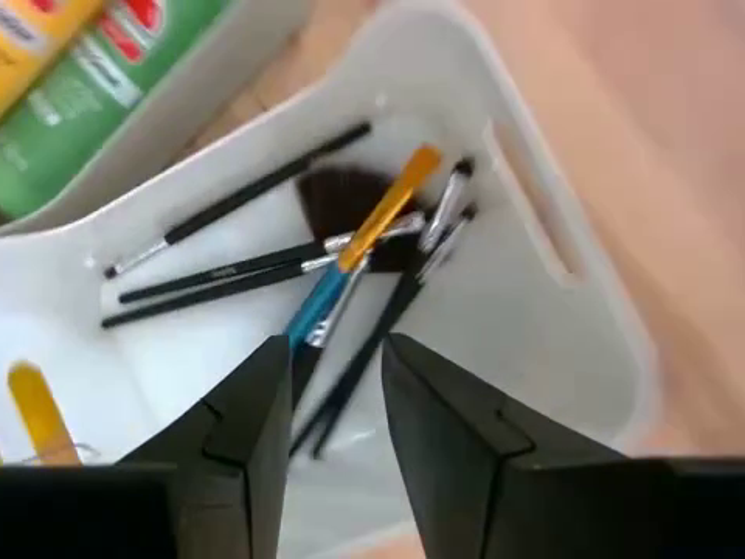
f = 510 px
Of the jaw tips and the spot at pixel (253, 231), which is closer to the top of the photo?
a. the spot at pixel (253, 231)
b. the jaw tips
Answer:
a
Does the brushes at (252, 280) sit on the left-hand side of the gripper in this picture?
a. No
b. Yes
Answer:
b
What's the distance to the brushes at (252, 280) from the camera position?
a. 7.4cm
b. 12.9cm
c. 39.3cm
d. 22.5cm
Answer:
d
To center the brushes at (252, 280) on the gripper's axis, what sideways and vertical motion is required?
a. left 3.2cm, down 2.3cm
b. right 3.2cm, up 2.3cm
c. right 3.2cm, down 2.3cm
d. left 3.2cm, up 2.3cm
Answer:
a
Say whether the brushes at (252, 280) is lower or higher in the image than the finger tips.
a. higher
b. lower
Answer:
a
